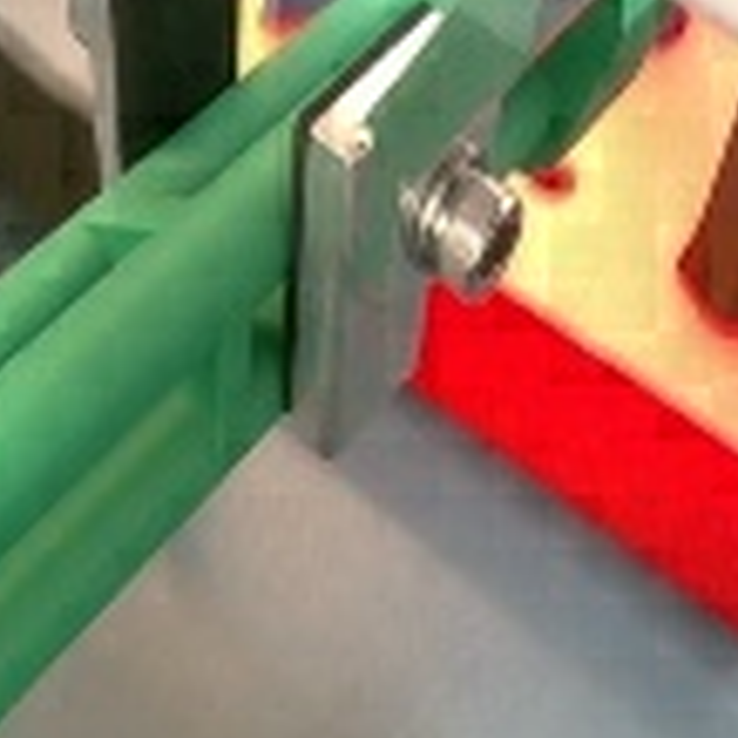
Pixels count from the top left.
**Distance between the point at x=409, y=565 and the point at x=226, y=328 please
(Unit: inches)**
8.0 inches.

**Where along the depth axis is the point at x=673, y=111, counting from the camera? (Unit: inches)**
13.8 inches.

**What depth does the camera see the point at x=578, y=301 at? (Unit: inches)**
12.0 inches.

**What's the spatial distance between the point at x=612, y=545 and the point at x=673, y=111? (Unit: inches)**
4.1 inches.

